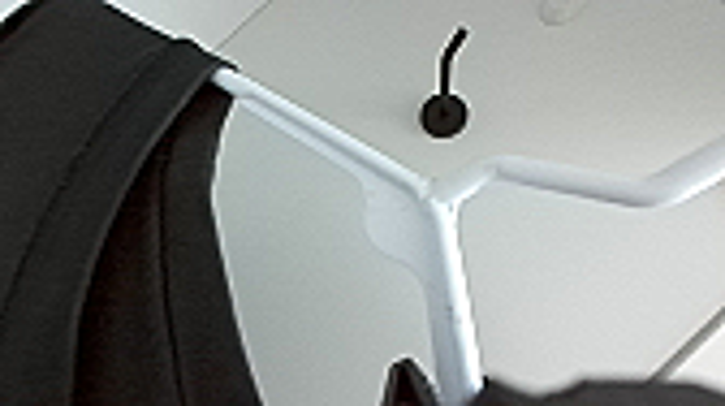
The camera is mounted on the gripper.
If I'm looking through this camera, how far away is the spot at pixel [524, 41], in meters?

about 0.372 m

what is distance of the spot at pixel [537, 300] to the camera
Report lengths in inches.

about 12.4 in

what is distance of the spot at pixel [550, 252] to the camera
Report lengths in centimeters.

about 32.1 cm

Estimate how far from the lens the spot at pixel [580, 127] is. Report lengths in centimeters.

about 34.3 cm

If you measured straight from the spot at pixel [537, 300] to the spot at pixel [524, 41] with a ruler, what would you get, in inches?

about 9.6 in

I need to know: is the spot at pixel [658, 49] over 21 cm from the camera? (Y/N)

Y

